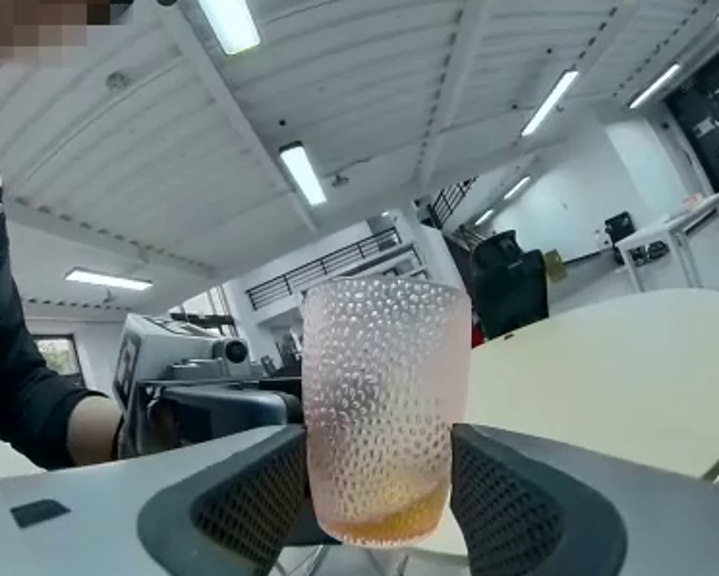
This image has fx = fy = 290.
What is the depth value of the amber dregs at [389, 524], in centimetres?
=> 9.1 centimetres
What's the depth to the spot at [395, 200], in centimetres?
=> 466.7 centimetres
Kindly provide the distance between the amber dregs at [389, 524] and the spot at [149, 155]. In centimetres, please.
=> 290.0 centimetres
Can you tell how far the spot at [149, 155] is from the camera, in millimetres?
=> 2053 millimetres
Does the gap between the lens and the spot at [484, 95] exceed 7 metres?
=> no
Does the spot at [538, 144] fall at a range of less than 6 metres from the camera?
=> yes
